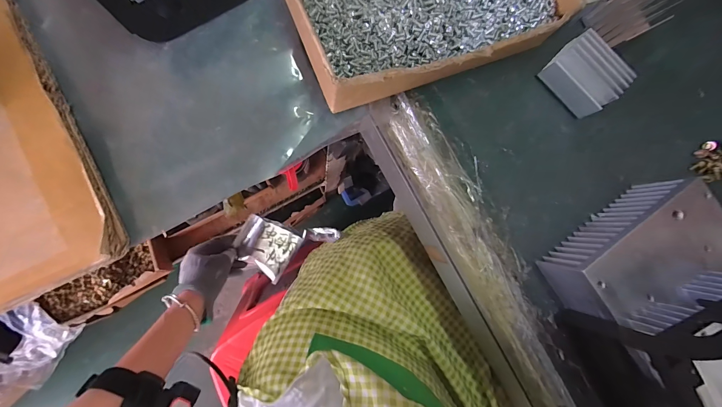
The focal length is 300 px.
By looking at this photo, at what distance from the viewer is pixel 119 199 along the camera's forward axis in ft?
0.74

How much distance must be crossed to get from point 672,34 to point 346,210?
797mm

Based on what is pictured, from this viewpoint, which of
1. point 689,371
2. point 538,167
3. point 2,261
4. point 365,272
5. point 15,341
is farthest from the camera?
point 15,341

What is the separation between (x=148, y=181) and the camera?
23.0 cm

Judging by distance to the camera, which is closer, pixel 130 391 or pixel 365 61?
pixel 365 61

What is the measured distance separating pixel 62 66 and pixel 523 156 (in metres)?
0.38

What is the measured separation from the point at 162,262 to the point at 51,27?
0.43 meters

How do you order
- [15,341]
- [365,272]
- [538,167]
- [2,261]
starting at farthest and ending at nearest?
[15,341], [365,272], [538,167], [2,261]

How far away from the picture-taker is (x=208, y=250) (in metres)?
0.45

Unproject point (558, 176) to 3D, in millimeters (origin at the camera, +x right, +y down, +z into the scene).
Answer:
(177, -24, 272)

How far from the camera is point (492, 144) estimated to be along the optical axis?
10.34 inches

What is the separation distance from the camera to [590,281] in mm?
208

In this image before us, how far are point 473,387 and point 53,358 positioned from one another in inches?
27.69

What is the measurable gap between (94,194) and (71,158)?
0.03m

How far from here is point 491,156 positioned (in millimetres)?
260

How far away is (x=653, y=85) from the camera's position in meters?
0.29

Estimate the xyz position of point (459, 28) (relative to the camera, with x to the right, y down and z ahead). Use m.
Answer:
(0.079, -0.140, 0.244)

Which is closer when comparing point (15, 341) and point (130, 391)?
point (130, 391)

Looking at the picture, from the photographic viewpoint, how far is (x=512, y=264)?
25.4 centimetres

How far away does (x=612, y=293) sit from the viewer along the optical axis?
20.8cm

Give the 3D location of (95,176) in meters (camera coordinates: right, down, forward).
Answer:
(-0.189, -0.019, 0.217)

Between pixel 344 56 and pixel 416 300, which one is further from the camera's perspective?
pixel 416 300

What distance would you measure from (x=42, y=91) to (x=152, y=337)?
251 millimetres
